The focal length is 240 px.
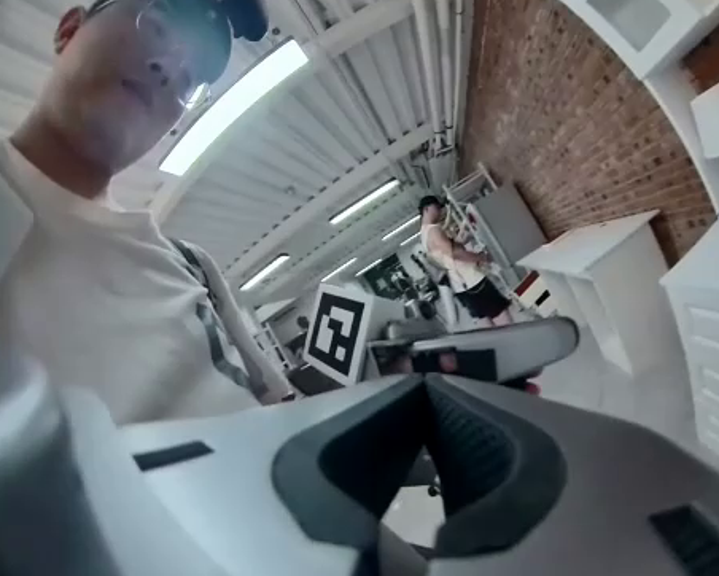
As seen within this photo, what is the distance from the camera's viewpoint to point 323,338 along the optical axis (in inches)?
7.46

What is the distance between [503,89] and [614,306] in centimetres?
183.1

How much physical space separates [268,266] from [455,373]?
4509 mm

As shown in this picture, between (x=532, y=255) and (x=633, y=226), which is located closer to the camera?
(x=633, y=226)

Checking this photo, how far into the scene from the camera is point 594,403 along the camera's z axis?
86.6 centimetres

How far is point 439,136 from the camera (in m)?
2.559

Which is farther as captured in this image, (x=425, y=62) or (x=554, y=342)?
(x=425, y=62)

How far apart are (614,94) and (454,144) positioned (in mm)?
2678

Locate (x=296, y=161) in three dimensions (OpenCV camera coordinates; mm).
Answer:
(-783, -1425, 2601)

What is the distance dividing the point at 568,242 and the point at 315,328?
6.293ft

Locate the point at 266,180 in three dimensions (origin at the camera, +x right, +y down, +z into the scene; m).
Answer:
(-1.142, -1.218, 2.689)

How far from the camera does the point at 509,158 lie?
6.342ft

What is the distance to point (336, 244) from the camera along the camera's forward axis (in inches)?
203.18

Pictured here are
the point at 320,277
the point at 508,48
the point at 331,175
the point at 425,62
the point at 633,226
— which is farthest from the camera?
the point at 320,277

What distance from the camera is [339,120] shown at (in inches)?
86.93

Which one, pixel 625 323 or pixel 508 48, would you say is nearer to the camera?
pixel 625 323

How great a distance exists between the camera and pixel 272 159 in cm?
240.5

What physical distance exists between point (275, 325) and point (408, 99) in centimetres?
543.1

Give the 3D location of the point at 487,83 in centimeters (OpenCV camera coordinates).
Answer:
(103.1, -180.6, 144.7)

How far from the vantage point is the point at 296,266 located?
5455 millimetres

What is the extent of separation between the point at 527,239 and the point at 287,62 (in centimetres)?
261.5

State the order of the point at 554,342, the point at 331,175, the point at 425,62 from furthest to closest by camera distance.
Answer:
the point at 331,175
the point at 425,62
the point at 554,342

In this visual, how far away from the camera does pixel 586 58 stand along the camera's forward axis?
19.23 inches
